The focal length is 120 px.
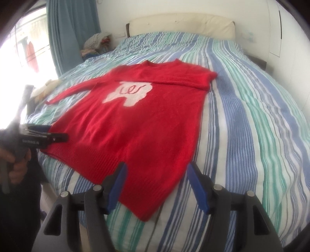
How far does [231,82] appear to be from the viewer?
28.9 centimetres

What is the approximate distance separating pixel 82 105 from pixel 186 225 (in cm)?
35.1

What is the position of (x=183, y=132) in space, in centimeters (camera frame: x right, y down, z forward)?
(4.1, 0.0, 17.4)

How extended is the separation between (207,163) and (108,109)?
0.214m

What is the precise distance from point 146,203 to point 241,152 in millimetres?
148

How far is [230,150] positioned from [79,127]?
0.285 meters

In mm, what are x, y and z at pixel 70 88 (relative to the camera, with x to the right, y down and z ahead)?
(-402, -209, 427)

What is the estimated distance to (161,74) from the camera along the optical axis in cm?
34.3

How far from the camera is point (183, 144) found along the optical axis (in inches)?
6.32

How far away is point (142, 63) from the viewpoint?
442 millimetres

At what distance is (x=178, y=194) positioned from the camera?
0.402 ft

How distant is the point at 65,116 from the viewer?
26.1 cm

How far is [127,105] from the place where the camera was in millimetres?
233

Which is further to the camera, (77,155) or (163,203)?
(77,155)

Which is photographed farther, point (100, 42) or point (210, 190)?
point (100, 42)

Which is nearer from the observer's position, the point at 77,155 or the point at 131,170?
the point at 131,170

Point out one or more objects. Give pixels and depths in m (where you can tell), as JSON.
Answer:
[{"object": "bed", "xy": [252, 116], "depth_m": 0.186}, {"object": "blue curtain", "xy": [71, 29]}, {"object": "red sweater", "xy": [135, 120], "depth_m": 0.200}, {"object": "cream headboard", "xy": [182, 23]}]

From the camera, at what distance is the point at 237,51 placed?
2.582ft
